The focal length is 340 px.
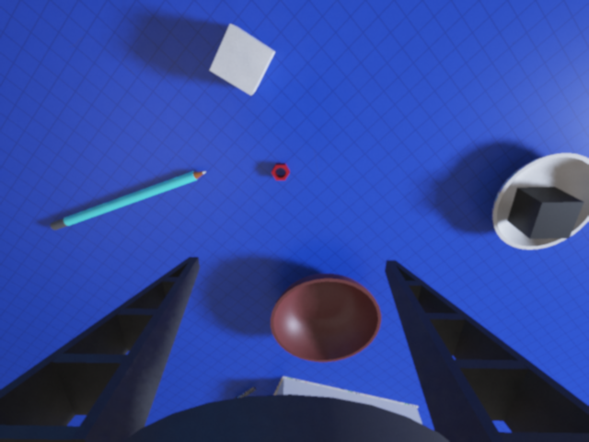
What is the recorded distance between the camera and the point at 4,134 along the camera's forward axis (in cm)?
26.2

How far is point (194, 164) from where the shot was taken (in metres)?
0.27

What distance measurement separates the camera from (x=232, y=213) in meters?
0.29

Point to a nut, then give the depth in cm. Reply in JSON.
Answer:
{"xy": [281, 177], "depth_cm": 27.5}

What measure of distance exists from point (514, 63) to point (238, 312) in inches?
12.51

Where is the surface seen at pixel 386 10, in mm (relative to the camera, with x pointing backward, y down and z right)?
(-227, -142, 62)

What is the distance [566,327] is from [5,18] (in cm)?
56.3

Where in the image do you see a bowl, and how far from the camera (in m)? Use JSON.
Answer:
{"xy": [325, 318], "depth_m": 0.346}

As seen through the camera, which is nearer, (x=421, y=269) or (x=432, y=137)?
(x=432, y=137)

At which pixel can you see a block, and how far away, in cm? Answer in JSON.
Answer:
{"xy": [241, 60], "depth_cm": 21.3}

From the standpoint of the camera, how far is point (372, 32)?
0.764ft

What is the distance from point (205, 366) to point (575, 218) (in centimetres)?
37.9

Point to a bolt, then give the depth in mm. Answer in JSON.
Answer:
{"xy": [247, 392], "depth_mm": 396}

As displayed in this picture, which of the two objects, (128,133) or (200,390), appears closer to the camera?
(128,133)

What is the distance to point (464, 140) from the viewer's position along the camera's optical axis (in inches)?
10.55

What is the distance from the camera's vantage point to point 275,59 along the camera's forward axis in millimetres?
240

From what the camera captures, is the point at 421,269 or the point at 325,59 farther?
the point at 421,269

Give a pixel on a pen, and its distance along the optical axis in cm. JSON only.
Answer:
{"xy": [127, 200], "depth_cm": 28.0}

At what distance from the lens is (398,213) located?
0.973ft

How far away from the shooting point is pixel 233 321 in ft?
1.16

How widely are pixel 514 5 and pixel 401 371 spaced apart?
36.0cm

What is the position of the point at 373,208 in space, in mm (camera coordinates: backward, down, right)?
(-294, -11, 69)
